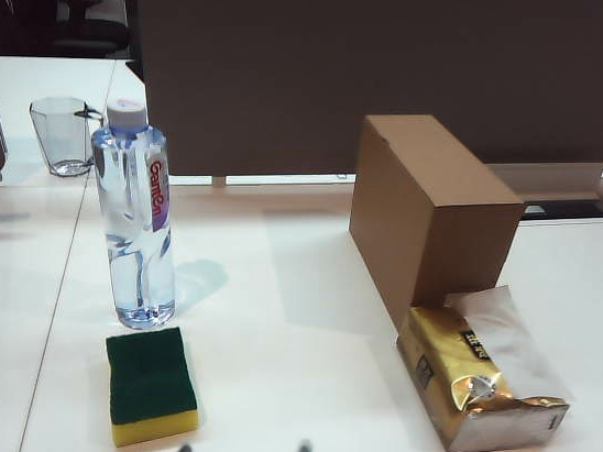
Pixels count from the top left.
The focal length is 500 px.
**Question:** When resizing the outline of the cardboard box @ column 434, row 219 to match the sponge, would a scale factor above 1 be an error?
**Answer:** yes

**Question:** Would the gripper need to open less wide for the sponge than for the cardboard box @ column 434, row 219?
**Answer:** yes

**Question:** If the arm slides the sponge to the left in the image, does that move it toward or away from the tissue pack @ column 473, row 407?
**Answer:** away from

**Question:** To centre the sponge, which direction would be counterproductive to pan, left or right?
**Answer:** right

